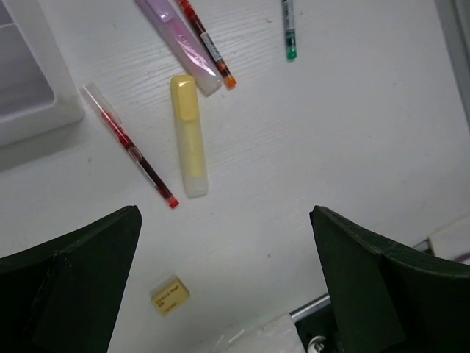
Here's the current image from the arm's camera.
As the camera sees it, on which side, left or right, is the red pen near (90, 91) free to be touched without a sideways swipe also catching the yellow highlighter near (185, 104)?
A: right
B: left
B: left
If this photo were turned upside down, would the red pen near (90, 91) show up to the right or left of the green-capped pen near (289, 40)?
A: left
B: right
B: right
Claim one: the yellow highlighter near (185, 104) sits left of the green-capped pen near (289, 40). Claim two: the yellow highlighter near (185, 104) sits right of the green-capped pen near (289, 40). Which claim is true, the second claim or the first claim?
A: the first claim
B: the second claim
A: the first claim
